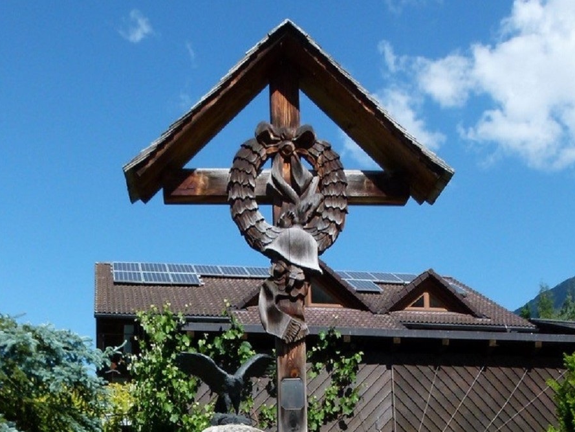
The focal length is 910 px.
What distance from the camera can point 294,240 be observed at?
18.7 feet

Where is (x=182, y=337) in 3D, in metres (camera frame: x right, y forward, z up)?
(-1.22, 10.49, -1.40)

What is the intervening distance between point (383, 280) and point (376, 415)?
944 centimetres

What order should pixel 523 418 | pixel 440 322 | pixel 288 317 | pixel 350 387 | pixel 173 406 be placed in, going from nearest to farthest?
pixel 288 317 < pixel 173 406 < pixel 350 387 < pixel 523 418 < pixel 440 322

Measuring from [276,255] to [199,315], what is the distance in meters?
11.5

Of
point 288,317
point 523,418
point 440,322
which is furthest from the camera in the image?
point 440,322

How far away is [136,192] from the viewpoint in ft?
20.1

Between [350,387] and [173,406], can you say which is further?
[350,387]

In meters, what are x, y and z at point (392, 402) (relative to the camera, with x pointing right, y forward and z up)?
(1.57, 13.63, -2.79)

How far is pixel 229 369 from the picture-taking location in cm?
1081

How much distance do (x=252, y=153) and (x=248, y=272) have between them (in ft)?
54.6

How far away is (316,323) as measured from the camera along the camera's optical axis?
55.7 ft

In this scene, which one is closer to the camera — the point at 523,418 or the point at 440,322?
the point at 523,418

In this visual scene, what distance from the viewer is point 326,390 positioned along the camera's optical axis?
1182 centimetres

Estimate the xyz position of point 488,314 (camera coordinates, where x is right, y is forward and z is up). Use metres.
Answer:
(4.58, 20.83, -2.25)

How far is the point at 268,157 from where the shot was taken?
600 cm

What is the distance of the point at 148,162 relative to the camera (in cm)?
595

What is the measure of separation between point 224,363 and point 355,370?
2.18 meters

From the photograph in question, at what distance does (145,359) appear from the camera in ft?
33.7

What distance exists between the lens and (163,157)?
607cm

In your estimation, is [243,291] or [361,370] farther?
[243,291]

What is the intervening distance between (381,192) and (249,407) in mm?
4801

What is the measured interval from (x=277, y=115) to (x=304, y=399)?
1.91 metres
